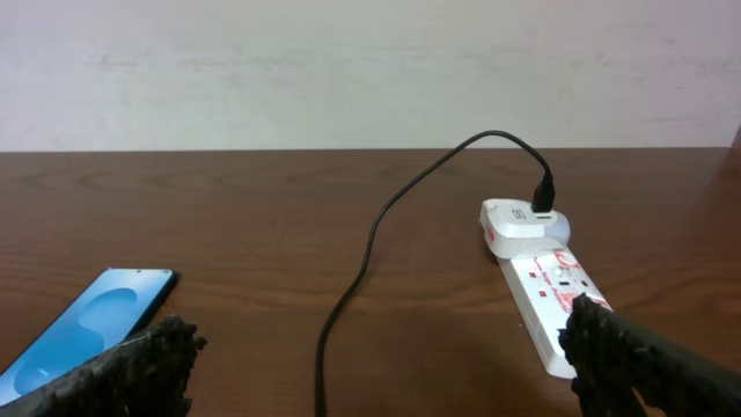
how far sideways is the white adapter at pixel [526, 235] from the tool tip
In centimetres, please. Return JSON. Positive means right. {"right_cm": 13.5}
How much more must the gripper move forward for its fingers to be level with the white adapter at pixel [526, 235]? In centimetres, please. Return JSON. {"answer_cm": 21.2}
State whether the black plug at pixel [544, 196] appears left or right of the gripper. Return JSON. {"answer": "right"}
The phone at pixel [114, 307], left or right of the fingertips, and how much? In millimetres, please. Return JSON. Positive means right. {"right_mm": -215}
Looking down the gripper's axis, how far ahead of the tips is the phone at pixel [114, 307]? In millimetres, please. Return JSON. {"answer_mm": 177}
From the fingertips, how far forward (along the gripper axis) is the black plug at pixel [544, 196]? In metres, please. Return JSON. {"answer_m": 0.233}
